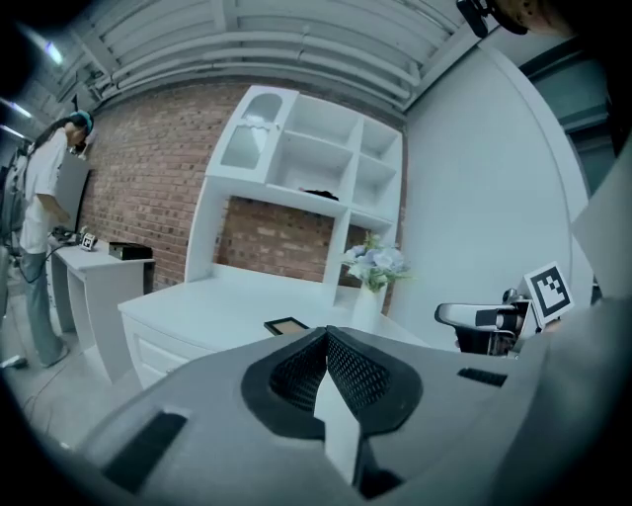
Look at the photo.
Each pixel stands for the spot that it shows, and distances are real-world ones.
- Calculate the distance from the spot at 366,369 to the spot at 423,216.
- ~112.2 cm
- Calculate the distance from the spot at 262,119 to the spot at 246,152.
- ~21.3 cm
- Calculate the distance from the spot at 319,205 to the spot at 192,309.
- ~68.7 cm
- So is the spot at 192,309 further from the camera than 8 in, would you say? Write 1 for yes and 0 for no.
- 1
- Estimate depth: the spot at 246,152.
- Roughly 56.4 cm from the viewpoint.
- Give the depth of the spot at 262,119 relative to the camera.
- 56.4 cm.
